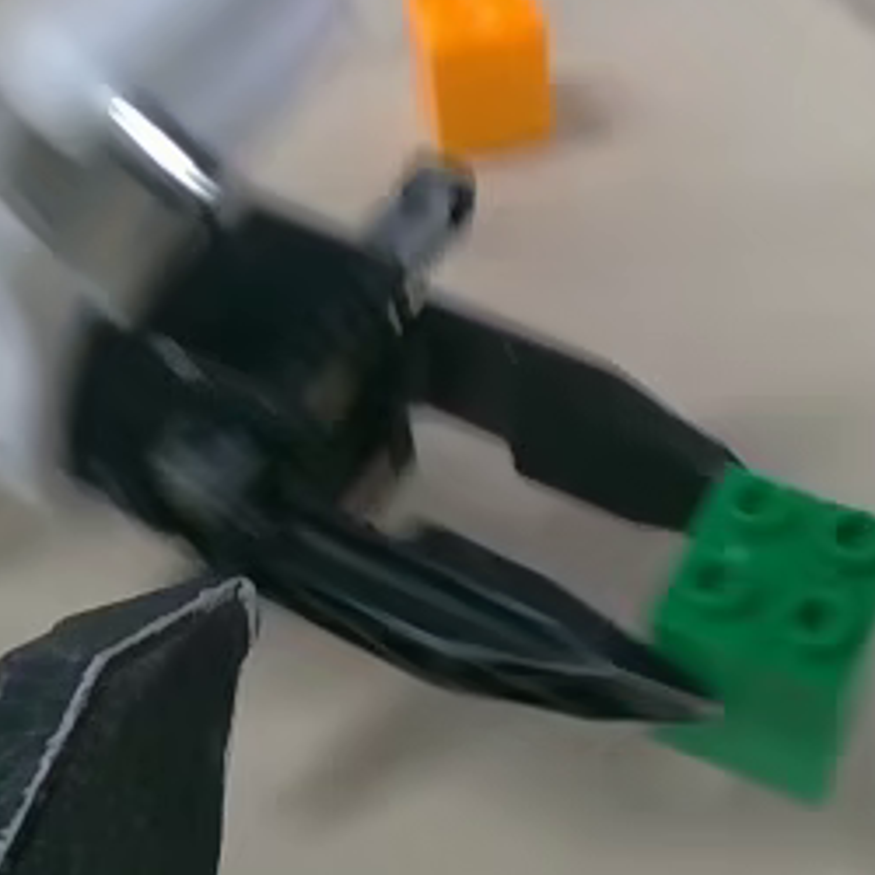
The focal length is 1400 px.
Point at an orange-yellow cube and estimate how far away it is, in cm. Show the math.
Pixel: (477, 19)
Endpoints: (419, 64), (547, 43)
Apparent size = √((547 - 419)² + (64 - 43)²) = 130 px
Actual size ≈ 3.2 cm
Depth = focal length · actual size / apparent size = 1400 · 3.2 / 130 = 34.5 cm
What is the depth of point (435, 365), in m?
0.250
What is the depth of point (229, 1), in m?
0.205
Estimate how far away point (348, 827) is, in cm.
23.6
